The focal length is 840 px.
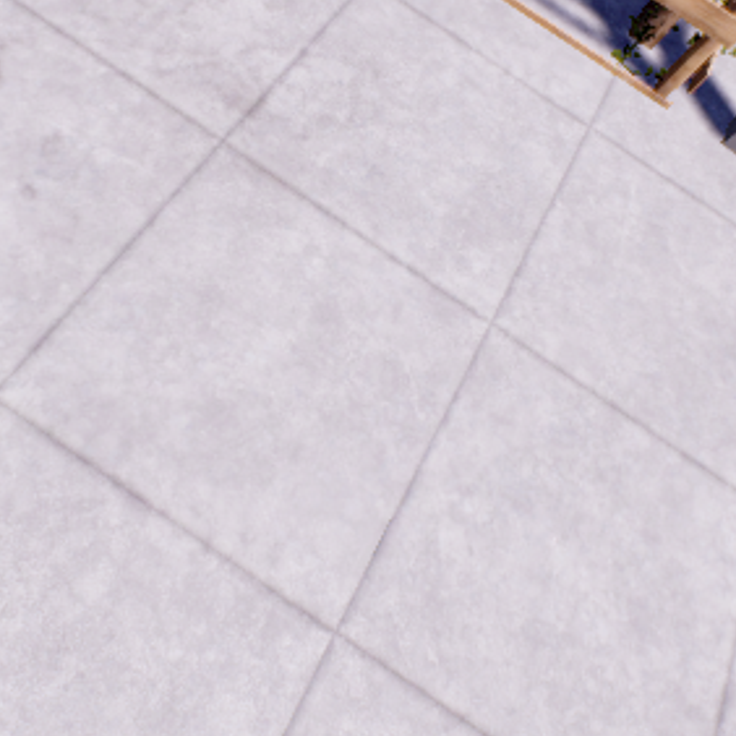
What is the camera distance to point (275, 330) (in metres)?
2.91

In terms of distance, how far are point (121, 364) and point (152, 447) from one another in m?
0.29

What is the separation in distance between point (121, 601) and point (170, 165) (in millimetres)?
1485

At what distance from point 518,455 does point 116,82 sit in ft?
6.67

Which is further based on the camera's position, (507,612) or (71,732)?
(507,612)

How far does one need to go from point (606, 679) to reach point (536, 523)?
507 mm

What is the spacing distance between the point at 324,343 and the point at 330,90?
45.2 inches

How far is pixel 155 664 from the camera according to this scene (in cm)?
245

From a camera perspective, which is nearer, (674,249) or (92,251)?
(92,251)

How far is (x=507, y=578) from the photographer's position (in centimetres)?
290

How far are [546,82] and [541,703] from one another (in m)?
2.60

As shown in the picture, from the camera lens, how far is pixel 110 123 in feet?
9.70

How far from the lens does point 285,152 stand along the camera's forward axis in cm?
318

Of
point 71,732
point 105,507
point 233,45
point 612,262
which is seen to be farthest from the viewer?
point 612,262

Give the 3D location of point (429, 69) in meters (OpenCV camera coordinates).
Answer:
(0.28, -1.36, 3.60)

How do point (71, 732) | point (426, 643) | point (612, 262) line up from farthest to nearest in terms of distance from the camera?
point (612, 262) → point (426, 643) → point (71, 732)

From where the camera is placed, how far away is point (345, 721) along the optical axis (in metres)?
2.58

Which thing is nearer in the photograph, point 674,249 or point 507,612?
point 507,612

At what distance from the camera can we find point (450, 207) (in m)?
3.36

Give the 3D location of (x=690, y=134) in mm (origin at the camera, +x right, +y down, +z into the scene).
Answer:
(1585, -1168, 4027)

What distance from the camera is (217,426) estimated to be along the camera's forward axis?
2.72 m

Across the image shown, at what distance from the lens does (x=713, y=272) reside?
3.73m

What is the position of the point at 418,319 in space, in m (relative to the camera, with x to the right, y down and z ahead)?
(0.19, -0.20, 3.12)
